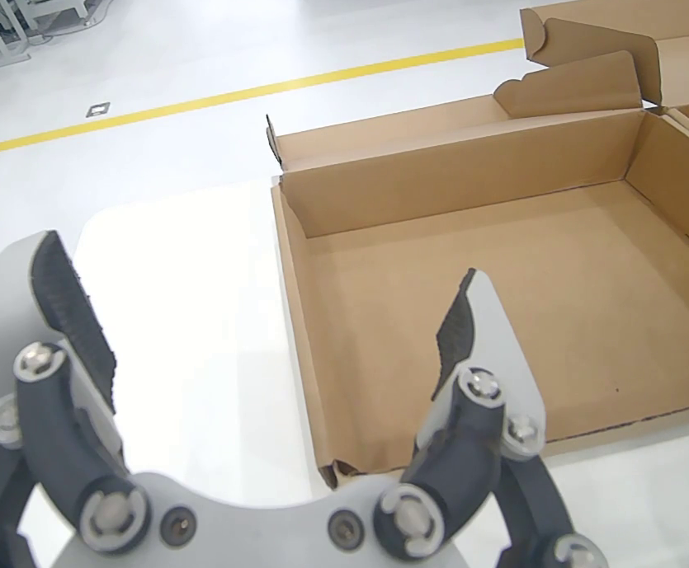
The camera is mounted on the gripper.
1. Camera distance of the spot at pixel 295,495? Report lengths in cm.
24.3 centimeters
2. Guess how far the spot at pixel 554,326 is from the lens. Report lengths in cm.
30.7 centimeters
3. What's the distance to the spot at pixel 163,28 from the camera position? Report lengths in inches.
85.8 inches
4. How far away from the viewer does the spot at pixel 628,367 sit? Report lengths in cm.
28.9 centimeters
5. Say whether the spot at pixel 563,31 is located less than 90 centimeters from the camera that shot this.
yes
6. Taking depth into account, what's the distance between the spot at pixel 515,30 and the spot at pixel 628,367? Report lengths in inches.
85.8 inches
